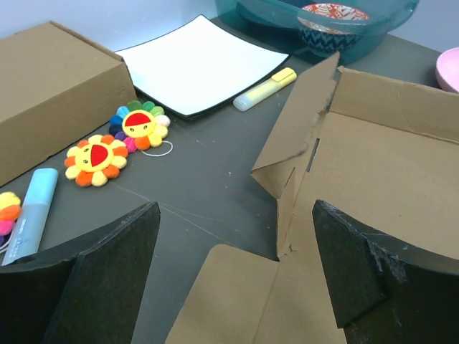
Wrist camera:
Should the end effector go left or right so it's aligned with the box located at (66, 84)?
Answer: Left!
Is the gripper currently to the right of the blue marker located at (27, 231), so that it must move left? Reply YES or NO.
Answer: YES
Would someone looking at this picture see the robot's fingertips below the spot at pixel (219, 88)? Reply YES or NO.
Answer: YES.
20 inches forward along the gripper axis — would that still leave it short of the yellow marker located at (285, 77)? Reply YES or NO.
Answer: NO
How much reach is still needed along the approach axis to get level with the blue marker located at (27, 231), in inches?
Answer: Looks like 1.5 inches.
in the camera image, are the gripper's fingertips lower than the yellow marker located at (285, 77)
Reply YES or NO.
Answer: YES.
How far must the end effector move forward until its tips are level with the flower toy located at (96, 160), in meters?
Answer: That'd be 0.119 meters.
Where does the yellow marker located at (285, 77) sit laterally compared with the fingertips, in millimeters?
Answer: I'd say 74 millimeters right.
